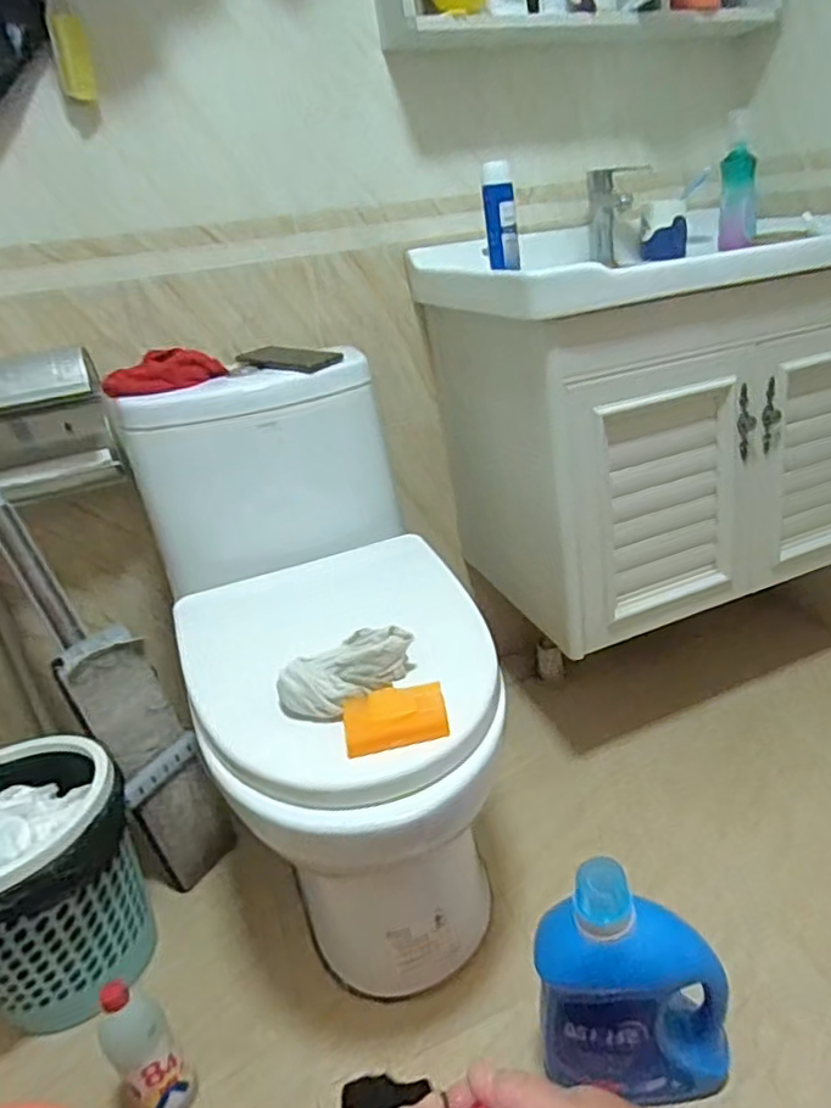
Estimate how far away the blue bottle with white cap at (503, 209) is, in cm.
104.6
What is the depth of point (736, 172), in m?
1.240
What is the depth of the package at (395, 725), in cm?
72.2
